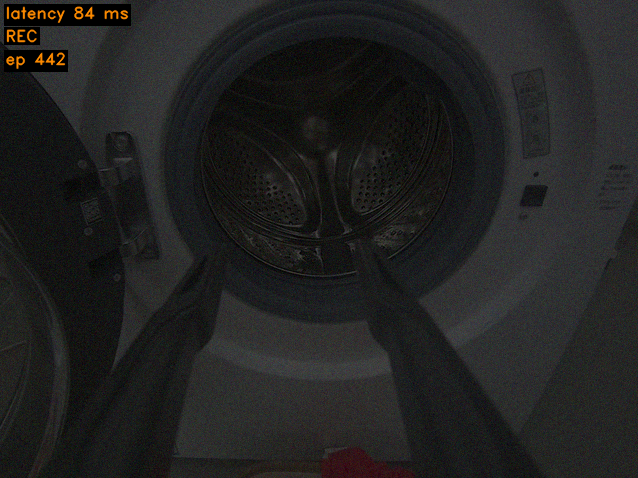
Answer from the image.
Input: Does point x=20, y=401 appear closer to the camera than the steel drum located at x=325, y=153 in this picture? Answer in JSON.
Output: {"result": true}
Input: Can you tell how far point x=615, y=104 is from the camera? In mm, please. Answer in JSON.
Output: {"result_mm": 285}
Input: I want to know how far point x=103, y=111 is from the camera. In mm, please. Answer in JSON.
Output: {"result_mm": 286}
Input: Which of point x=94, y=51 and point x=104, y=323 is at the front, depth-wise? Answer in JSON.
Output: {"result": "point x=94, y=51"}
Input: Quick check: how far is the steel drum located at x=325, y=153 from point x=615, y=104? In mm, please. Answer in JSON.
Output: {"result_mm": 478}
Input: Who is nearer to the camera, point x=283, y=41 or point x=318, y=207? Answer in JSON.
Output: {"result": "point x=283, y=41"}
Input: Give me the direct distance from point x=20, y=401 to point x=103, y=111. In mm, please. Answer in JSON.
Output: {"result_mm": 247}
